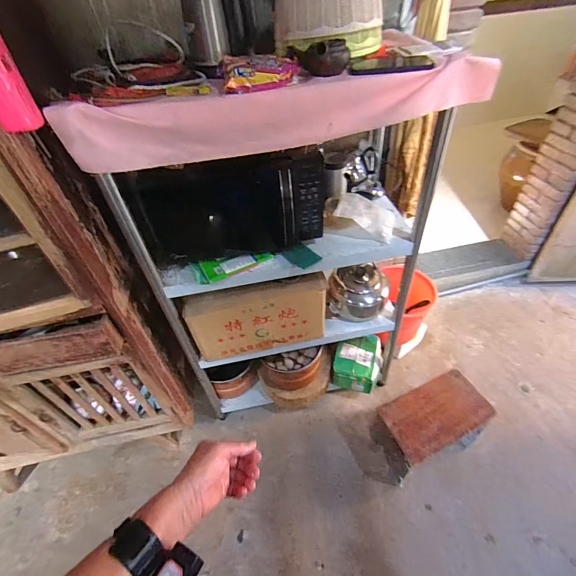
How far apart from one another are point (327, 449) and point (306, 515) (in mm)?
238

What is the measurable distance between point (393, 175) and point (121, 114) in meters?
0.95

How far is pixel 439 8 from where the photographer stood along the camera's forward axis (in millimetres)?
915

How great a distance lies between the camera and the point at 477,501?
1.24 metres

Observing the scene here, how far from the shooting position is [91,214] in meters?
0.80

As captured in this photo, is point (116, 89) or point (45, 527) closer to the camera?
point (116, 89)

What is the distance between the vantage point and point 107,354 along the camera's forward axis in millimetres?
890

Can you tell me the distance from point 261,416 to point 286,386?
271mm

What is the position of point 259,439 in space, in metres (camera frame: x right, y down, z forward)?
(-0.119, 0.641, 1.401)

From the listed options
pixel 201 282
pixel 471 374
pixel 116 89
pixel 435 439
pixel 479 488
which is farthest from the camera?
pixel 471 374

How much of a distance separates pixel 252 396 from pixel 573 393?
147.7 centimetres

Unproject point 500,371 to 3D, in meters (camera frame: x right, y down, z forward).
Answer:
(1.039, 0.408, 1.619)

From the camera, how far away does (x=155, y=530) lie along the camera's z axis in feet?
1.20

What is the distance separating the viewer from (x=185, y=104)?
0.60 meters

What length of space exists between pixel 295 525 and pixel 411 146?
141.4 cm

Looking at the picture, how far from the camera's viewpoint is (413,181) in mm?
1204

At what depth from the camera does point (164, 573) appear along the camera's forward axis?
336 mm

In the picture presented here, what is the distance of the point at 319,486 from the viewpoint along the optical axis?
1276 millimetres

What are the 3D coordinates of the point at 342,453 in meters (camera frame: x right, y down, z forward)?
(0.218, 0.666, 1.335)

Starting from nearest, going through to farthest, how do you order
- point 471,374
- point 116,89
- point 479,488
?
point 116,89
point 479,488
point 471,374

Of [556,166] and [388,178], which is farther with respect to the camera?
[556,166]

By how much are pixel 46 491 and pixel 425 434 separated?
1.54 m
